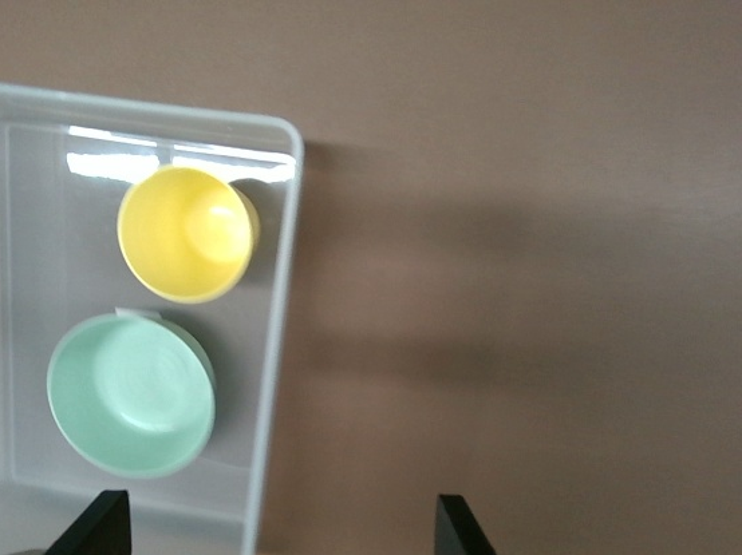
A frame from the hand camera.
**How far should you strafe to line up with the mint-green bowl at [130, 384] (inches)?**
Left: 5.4in

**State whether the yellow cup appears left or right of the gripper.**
Left

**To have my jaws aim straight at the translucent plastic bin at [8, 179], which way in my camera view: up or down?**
Up

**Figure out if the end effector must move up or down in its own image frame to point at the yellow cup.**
Up

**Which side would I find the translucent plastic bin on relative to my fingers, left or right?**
Left

